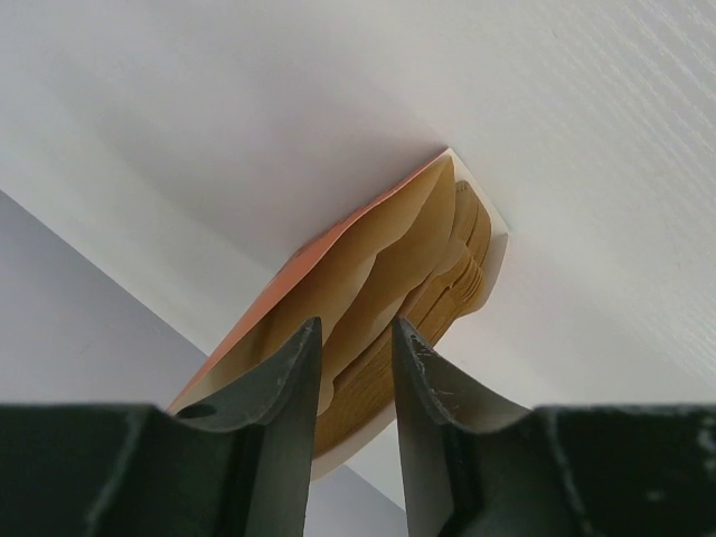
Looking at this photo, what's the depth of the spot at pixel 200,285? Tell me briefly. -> 12.4 in or so.
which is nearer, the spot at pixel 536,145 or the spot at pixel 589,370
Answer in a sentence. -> The spot at pixel 536,145 is nearer.
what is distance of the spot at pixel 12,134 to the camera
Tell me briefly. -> About 11.6 in.
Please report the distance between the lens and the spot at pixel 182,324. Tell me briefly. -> About 13.8 in from the camera.
